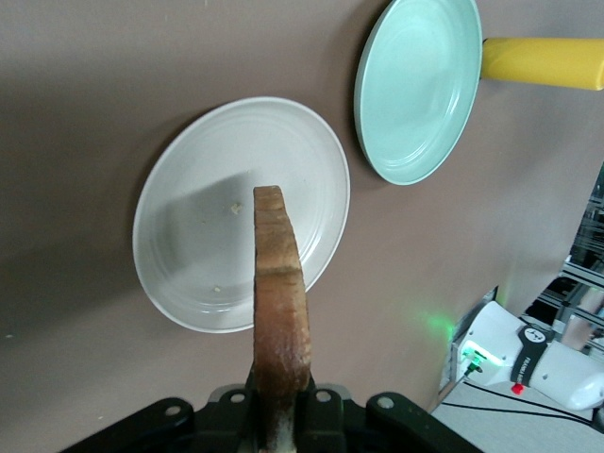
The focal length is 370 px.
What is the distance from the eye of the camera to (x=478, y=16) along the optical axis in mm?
431

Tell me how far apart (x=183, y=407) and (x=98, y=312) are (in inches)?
7.58

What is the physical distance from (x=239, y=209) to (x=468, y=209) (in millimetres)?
454

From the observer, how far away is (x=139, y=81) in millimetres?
230

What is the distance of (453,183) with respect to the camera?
1.786ft

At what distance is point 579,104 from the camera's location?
79.5cm

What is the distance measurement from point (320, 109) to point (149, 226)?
0.589ft

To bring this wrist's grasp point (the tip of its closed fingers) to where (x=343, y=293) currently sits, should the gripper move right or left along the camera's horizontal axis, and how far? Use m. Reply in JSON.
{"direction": "right", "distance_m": 0.059}

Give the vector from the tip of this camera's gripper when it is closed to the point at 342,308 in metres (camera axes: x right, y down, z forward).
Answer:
(0.058, 0.038, 0.308)

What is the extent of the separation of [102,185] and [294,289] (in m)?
0.180

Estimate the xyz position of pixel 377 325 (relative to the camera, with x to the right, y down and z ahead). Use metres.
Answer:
(0.109, 0.143, 0.553)

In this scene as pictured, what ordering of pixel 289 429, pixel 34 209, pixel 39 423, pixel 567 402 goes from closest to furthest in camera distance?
1. pixel 289 429
2. pixel 34 209
3. pixel 39 423
4. pixel 567 402

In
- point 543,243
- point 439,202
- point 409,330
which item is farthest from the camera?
point 543,243

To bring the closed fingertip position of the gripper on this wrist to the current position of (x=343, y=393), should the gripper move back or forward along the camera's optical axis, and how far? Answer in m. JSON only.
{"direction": "back", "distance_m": 0.042}

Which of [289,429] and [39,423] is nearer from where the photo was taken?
[289,429]

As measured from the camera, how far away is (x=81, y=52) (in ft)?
0.675

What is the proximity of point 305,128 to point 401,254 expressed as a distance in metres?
0.281

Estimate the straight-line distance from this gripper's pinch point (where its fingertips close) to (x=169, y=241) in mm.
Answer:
153

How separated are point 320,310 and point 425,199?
0.214 metres

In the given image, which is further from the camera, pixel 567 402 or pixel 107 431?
pixel 567 402

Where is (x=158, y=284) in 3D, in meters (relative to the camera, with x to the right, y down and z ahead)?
(-0.110, 0.040, 0.272)

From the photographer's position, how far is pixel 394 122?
39.4 centimetres

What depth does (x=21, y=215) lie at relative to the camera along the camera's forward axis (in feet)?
0.705

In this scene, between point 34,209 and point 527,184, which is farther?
point 527,184

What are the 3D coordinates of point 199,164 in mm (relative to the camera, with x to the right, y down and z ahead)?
(-77, -48, 267)

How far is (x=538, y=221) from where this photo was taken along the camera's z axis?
92.3cm

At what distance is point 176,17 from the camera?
0.755 ft
